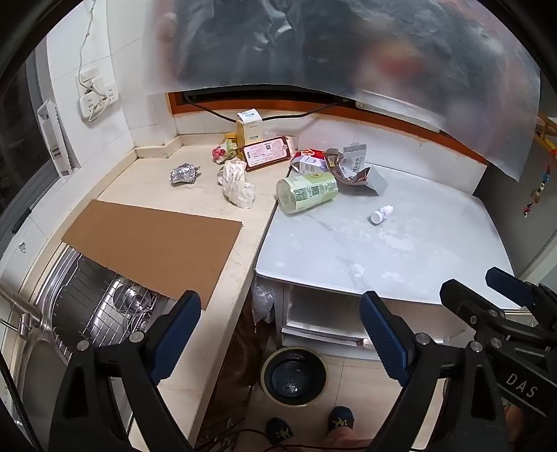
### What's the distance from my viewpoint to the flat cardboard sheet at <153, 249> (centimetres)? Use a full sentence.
The distance between the lens and the flat cardboard sheet at <153, 249> is 33.5 centimetres.

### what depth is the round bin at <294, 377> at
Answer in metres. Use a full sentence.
Looking through the camera, the round bin at <294, 377> is about 0.767 metres away.

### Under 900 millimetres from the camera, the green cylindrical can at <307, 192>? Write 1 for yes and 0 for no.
1

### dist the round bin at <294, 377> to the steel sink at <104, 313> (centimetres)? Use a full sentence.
The vector from the round bin at <294, 377> to the steel sink at <104, 313> has a length of 77.4 centimetres.

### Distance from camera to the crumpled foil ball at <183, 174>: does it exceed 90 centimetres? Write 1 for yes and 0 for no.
0

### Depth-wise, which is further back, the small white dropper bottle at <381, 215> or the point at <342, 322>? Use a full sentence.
Checking the small white dropper bottle at <381, 215> against the point at <342, 322>, the farther from the camera turns out to be the point at <342, 322>.

